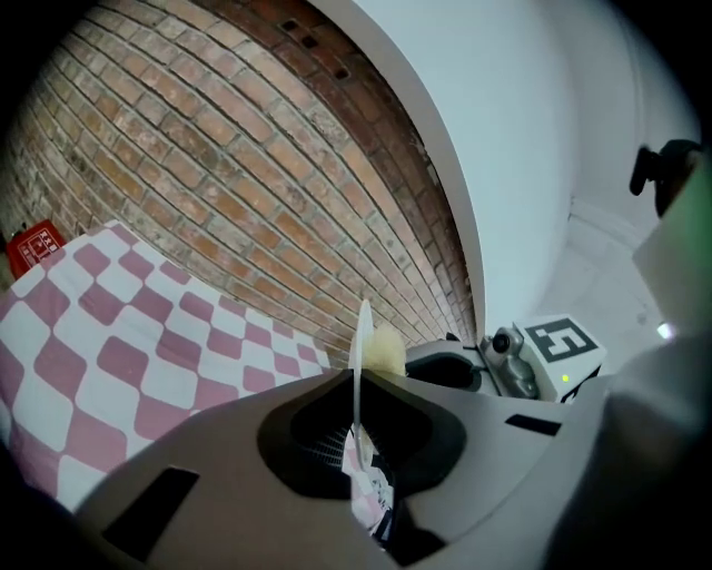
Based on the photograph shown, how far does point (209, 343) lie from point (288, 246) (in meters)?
0.30

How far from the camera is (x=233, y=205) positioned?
0.32 metres

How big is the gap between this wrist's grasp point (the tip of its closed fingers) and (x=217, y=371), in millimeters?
342

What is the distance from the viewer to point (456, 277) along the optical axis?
765 mm

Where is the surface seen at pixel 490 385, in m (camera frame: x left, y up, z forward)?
(-0.112, -0.082, 0.104)

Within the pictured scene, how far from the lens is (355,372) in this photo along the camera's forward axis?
0.327ft

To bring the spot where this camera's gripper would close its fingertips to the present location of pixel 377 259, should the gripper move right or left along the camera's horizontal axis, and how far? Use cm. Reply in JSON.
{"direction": "right", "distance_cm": 7.0}

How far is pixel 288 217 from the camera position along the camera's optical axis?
38.7 cm

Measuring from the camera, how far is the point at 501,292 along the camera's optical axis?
771 mm

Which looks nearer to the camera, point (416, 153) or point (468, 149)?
point (468, 149)

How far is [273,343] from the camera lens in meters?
0.45

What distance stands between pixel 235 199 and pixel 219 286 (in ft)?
0.80

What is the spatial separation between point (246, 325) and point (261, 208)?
1.022 ft

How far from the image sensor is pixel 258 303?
479 millimetres

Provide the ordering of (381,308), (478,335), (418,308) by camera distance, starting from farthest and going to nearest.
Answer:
1. (478,335)
2. (418,308)
3. (381,308)

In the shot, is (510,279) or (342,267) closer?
(342,267)

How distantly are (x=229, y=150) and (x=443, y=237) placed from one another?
0.71 metres

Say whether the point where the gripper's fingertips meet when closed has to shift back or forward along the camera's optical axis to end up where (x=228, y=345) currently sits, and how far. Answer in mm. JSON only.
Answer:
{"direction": "forward", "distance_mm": 217}

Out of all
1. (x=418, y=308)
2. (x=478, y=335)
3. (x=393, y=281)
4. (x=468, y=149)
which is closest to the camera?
(x=468, y=149)

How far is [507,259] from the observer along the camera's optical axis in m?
0.62

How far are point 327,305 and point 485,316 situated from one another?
36.86 inches

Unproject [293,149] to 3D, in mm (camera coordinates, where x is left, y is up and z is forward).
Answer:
(137, 308, 306)

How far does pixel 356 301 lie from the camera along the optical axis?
2.015 feet

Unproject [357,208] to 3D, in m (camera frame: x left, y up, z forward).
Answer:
(-0.010, 0.211, 0.435)

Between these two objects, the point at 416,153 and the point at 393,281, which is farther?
the point at 393,281

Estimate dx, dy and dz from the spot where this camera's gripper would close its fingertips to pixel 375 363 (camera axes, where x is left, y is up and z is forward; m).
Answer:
(-0.008, -0.003, 0.005)

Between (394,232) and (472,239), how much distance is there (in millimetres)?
281
